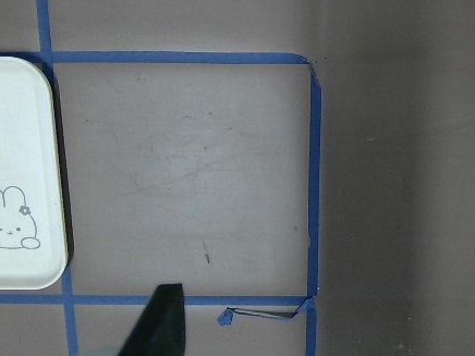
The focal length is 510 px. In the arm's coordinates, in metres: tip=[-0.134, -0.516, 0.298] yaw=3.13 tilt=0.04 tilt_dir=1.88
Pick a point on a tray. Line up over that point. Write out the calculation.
Tray: pixel (8, 176)
Going straight down, the gripper lands at: (316, 123)
Gap right in the picture ~ -0.288 m
Gap up in the picture ~ -0.045 m
Picture right, in the arm's axes = (cos(yaw), sin(yaw)) = (cos(3.13), sin(3.13)) = (-1.000, 0.012)
Picture up, in the arm's axes = (-sin(yaw), cos(yaw)) = (-0.012, -1.000)
Move = gap right * picture right + gap up * picture up = -0.288 * (-1.000, 0.012) + (-0.045) * (-0.012, -1.000) = (0.289, 0.042) m
New position = tip + move = (-0.134, -0.516) + (0.289, 0.042) = (0.155, -0.474) m
Distance to move = sqrt(0.289**2 + 0.042**2) = 0.292 m
Lined up before moving (within 0.02 m)? 0.292 >= 0.02, so no
